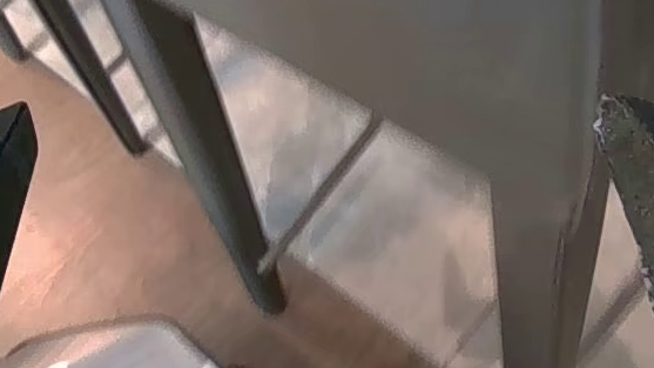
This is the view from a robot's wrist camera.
Tell me how far into the scene the point at (392,40) sits, measured from the camera.
1: 296 millimetres
2: 197 millimetres
1
the point at (6,44) vs the point at (146,241), which is further away
1: the point at (6,44)
2: the point at (146,241)
1
For the log: distance between the point at (6,44) and the point at (392,40)?
1: 274 millimetres
2: 545 millimetres
3: 137 millimetres
4: 1087 millimetres
4
Quick one: depth of the point at (290,340)?
1: 872 millimetres
2: 431 millimetres
1
